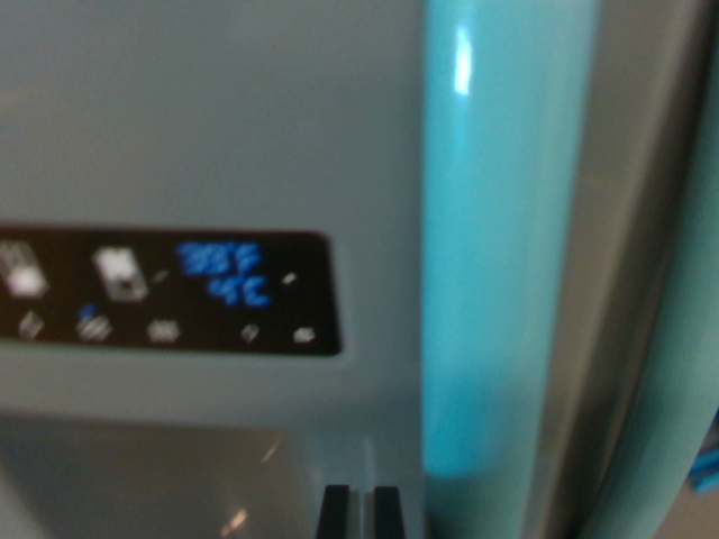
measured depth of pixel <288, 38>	11.7 cm
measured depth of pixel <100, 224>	14.0 cm
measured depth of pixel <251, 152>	12.8 cm
